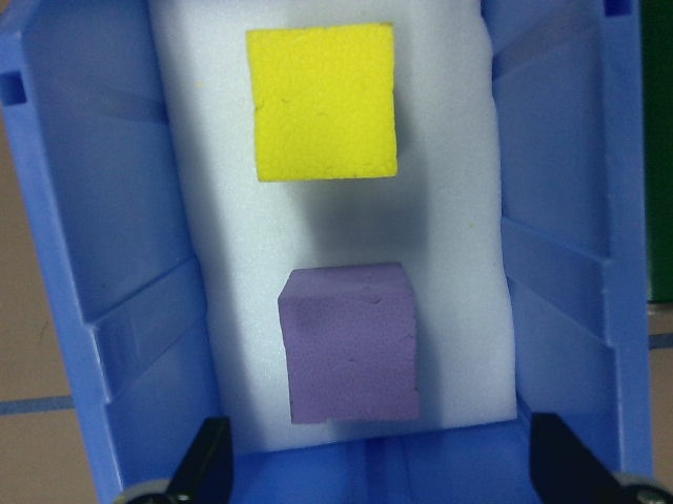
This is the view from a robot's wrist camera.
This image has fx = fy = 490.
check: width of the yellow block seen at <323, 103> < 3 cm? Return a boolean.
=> false
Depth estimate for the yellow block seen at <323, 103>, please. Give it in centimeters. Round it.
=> 20
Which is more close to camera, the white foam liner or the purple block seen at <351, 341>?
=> purple block
